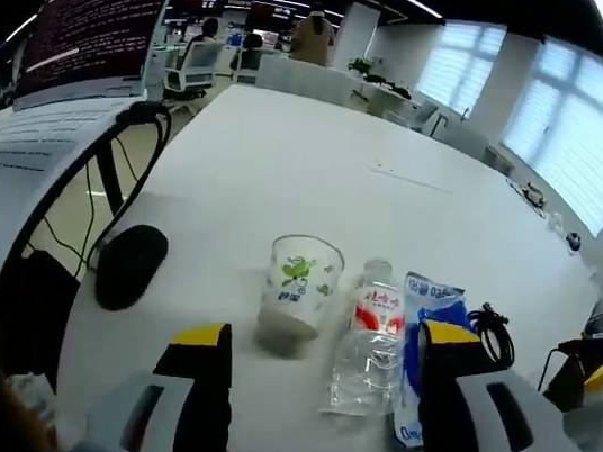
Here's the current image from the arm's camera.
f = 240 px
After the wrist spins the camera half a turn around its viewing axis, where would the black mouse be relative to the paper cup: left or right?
right
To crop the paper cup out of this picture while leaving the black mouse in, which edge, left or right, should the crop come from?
right
